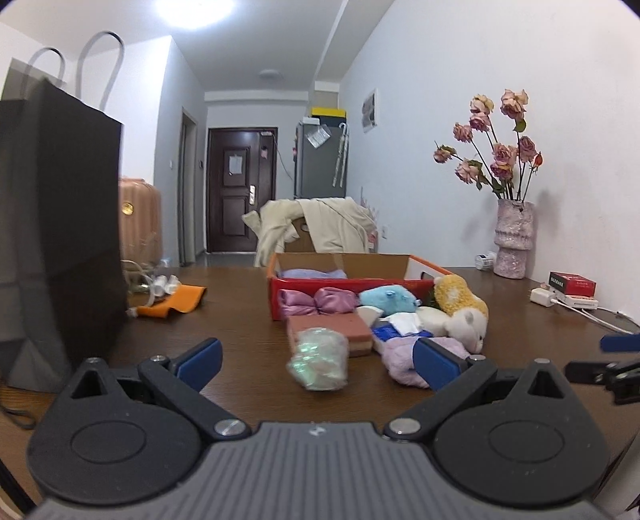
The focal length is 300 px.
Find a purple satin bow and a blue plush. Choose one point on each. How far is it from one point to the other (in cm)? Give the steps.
Purple satin bow: pixel (330, 300), depth ≈ 42.2 cm
Blue plush: pixel (392, 299), depth ≈ 41.2 cm
Gap in the image plane ≈ 8.8 cm
Depth gap = 42.2 − 41.2 = 1.0 cm
Straight-line distance = √(gap in the image plane² + depth gap²) = √(8.8² + 1.0²) = 8.9 cm
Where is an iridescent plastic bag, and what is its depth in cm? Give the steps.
Pixel: (319, 362)
Opposite edges: (292, 357), (347, 361)
Size in pixels = √((347 − 292)² + (361 − 357)²) = 55 px
Actual size ≈ 5.5 cm
Depth = focal length × actual size / size in pixels = 300 × 5.5 / 55 = 30.0 cm
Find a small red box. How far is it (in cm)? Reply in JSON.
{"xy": [570, 284], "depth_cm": 52.1}
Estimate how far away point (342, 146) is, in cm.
310.2
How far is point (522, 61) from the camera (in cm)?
66.5
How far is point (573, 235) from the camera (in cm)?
60.8
